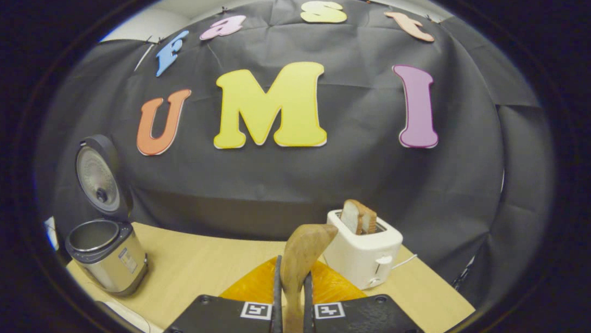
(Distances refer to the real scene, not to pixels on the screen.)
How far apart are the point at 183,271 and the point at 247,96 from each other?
0.603 meters

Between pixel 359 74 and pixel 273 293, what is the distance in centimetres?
61.4

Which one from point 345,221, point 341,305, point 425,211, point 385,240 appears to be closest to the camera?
point 341,305

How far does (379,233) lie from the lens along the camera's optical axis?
0.299m

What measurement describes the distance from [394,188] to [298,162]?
31.2 centimetres

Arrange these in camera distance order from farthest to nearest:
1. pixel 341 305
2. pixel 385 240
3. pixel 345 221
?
1. pixel 345 221
2. pixel 385 240
3. pixel 341 305

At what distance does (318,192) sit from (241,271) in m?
0.328

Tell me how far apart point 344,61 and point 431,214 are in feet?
2.134

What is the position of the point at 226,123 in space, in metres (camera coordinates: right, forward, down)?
(-0.215, 0.529, -0.162)

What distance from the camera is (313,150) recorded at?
50.2cm

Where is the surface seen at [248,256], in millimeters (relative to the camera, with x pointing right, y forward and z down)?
(-134, 434, 283)

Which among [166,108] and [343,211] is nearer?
[343,211]

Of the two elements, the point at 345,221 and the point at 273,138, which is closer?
the point at 345,221

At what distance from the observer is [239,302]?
57 millimetres

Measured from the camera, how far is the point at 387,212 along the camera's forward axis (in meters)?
0.510

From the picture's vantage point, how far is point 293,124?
505 millimetres

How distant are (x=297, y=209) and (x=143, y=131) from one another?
2.516 feet

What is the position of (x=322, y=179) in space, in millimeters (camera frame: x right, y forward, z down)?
(76, 505, 40)

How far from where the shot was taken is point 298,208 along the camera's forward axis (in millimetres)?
518

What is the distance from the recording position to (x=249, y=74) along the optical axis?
51.7cm

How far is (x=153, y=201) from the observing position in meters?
0.561

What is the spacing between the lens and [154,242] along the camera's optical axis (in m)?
0.427
